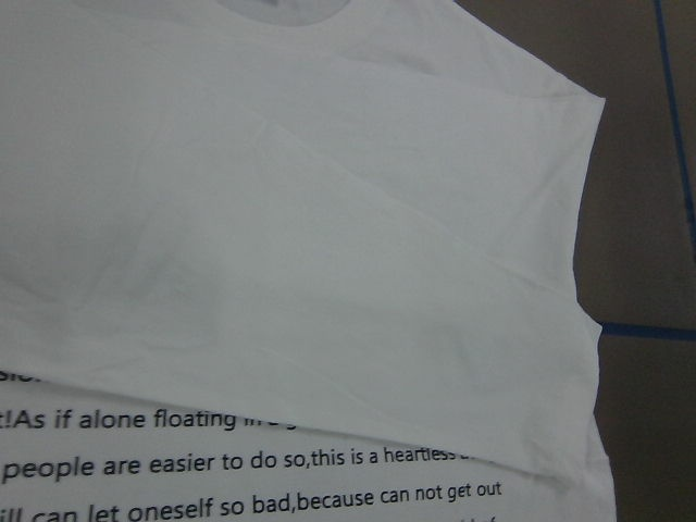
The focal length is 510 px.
Does the point at (635, 363) appear deeper in the image than the point at (289, 171)? Yes or no? Yes.
I'd like the distance from the camera to the point at (357, 263). Measure in cm. Use a full sentence. Seen from the camera, the point at (357, 263) lies at a depth of 32.9 centimetres.
What is the depth value of the point at (649, 157)? Measure in cm. Use a full sentence. Looking through the camera, the point at (649, 157) is about 47.7 centimetres away.
